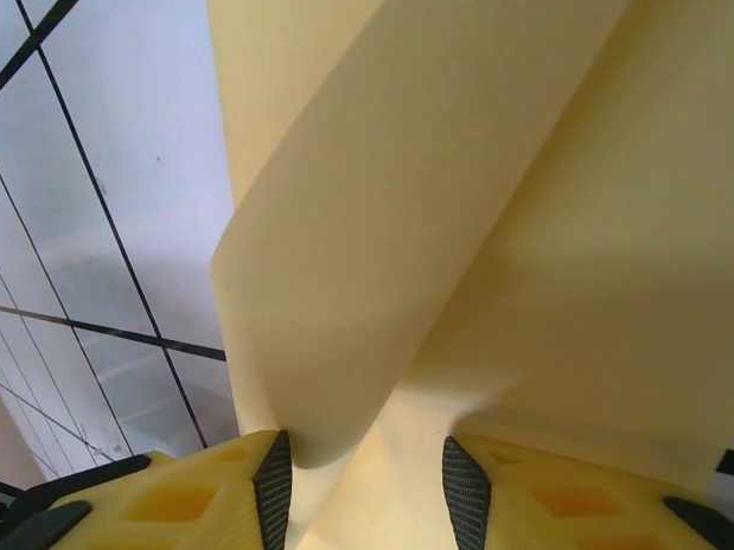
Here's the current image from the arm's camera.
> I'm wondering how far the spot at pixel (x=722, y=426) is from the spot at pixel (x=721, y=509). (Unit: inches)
around 0.5 inches
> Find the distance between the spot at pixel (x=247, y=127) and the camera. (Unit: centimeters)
around 9.2 centimeters
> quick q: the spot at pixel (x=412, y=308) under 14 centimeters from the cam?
yes
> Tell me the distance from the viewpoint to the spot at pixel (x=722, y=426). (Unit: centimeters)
around 5.9 centimeters
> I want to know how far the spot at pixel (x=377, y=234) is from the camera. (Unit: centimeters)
around 8.1 centimeters
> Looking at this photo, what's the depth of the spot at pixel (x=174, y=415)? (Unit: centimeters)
around 18.5 centimeters
